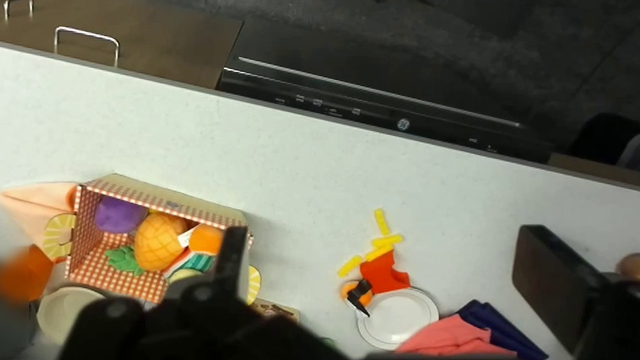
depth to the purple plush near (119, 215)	77.9 cm.
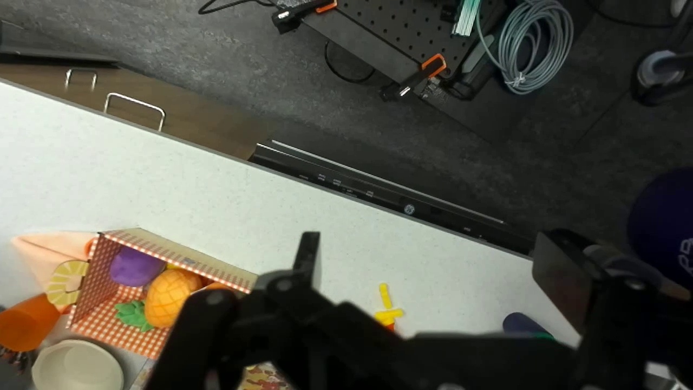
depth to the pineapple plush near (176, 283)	63.7 cm.
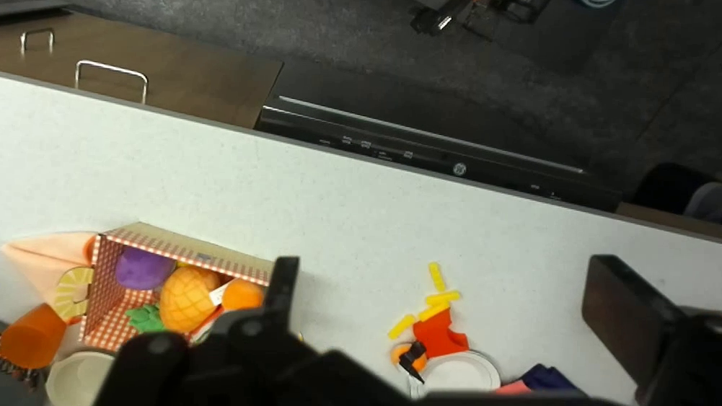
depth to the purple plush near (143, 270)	73.7 cm.
